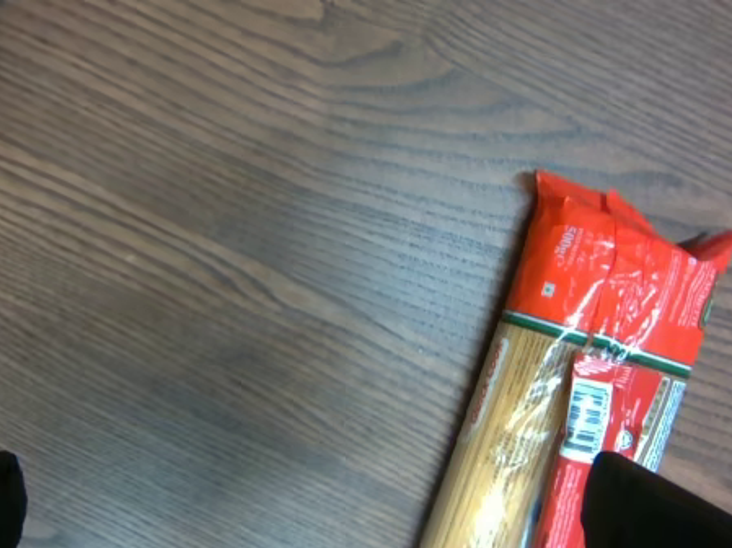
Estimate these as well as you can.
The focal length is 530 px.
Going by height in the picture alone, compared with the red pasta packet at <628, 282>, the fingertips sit lower.
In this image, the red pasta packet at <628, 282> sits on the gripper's right.
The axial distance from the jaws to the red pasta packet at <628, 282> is 12.5 centimetres.
